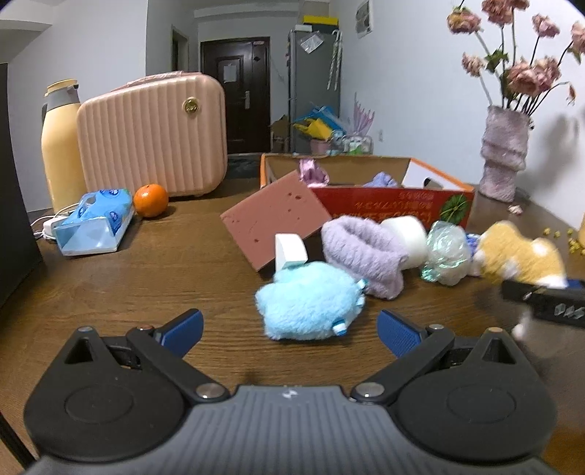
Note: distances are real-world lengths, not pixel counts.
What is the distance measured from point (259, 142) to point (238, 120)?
0.56 m

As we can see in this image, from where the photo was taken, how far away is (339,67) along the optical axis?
2.56 meters

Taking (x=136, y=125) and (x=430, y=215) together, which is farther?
(x=136, y=125)

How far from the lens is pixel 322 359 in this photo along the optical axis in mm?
198

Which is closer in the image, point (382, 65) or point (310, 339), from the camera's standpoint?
point (310, 339)

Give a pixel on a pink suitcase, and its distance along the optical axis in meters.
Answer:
[154,135], 0.428 meters

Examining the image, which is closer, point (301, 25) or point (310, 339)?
point (310, 339)

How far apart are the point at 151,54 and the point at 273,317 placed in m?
3.07

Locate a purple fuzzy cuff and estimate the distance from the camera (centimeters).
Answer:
(360, 252), 24.4 centimeters

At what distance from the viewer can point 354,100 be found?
7.447 feet

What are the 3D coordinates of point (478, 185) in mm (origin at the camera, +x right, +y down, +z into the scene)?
(544, -170, 648)

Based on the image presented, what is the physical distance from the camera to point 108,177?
0.45 meters

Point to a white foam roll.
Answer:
(408, 238)

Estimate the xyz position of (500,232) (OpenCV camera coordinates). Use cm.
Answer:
(18.8, -1.0, 19.2)

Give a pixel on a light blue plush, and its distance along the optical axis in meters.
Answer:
(307, 300), 0.207 meters

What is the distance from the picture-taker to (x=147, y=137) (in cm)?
42.7

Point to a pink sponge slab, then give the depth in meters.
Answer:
(271, 219), 0.289 meters

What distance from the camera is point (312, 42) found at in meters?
2.40

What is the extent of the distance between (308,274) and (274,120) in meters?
4.79

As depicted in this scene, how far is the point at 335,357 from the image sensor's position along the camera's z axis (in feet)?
0.65

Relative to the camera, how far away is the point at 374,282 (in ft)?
0.80

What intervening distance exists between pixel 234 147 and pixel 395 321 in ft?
16.32
